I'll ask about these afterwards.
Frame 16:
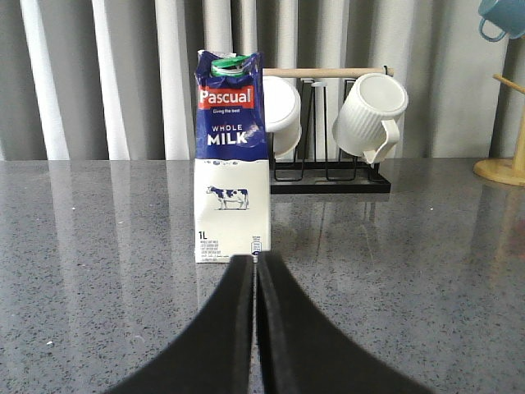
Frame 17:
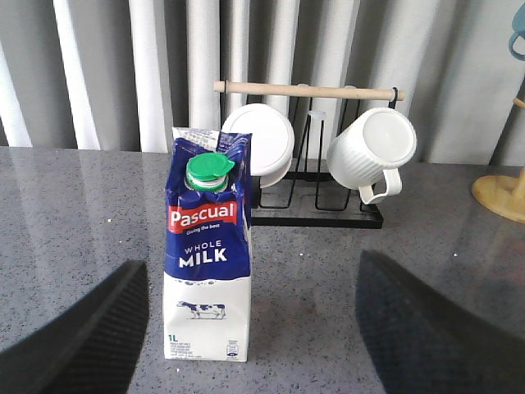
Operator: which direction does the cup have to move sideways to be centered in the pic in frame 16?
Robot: left
